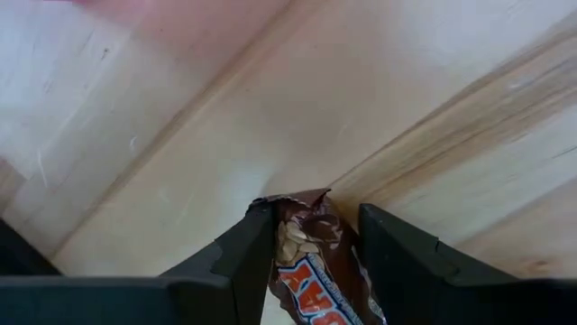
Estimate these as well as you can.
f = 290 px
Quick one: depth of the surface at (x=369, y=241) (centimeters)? About 9 centimeters.
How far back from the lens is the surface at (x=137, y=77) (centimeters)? About 11 centimeters.
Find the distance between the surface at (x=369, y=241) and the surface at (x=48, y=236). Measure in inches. About 6 inches.
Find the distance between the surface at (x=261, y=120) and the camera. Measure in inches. About 4 inches.
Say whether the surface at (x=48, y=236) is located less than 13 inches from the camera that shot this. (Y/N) Y.
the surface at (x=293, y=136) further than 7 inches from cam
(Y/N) N.
